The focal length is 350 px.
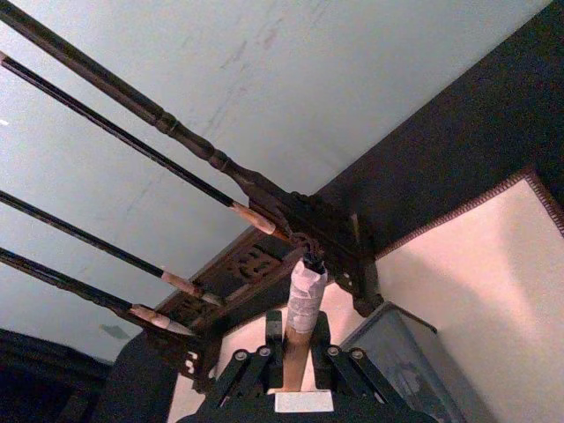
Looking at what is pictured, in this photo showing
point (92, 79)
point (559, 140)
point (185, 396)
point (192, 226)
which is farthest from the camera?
point (192, 226)

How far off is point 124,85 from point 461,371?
0.259 metres

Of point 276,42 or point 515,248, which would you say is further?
point 276,42

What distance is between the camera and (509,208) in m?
0.225

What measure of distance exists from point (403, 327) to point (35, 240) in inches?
25.43

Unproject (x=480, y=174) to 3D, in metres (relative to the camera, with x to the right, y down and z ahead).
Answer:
(0.154, -0.029, 0.264)

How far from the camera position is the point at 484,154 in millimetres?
270

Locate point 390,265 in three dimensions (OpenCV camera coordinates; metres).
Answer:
(0.092, 0.045, 0.286)

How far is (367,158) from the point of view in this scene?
1.316 feet

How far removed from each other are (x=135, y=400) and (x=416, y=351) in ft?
1.983

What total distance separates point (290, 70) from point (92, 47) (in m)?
0.208

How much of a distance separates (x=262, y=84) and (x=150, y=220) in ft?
0.960

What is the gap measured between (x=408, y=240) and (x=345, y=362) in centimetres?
17.5

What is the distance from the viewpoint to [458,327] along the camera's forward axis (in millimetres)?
214

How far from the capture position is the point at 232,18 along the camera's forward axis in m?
0.331

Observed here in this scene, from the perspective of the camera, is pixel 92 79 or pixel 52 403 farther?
pixel 52 403

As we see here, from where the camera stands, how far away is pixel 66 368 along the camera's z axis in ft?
2.980

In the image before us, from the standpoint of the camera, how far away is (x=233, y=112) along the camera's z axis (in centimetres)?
40.1

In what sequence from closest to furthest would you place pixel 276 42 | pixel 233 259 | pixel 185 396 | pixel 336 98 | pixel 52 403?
pixel 233 259 < pixel 276 42 < pixel 336 98 < pixel 185 396 < pixel 52 403

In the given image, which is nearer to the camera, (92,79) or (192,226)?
(92,79)

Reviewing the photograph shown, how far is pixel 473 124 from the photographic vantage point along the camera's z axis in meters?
0.294

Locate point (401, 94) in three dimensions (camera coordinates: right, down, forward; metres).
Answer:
(0.129, -0.125, 0.368)

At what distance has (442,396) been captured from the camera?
6.28 inches
